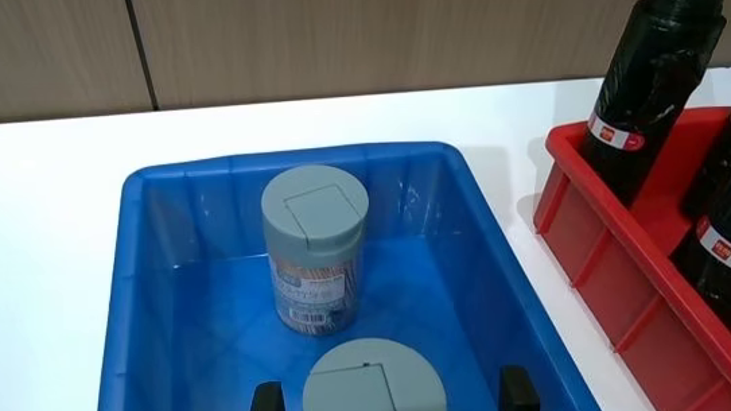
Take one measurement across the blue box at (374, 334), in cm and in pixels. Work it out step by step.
True size: about 18.1 cm
Edge pixels: (104, 363), (546, 316)
Size in the image = sqrt((546 - 104)^2 + (363 - 316)^2) = 444 px
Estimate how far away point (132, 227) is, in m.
0.250
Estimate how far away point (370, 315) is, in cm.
30.5
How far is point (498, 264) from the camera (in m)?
0.254
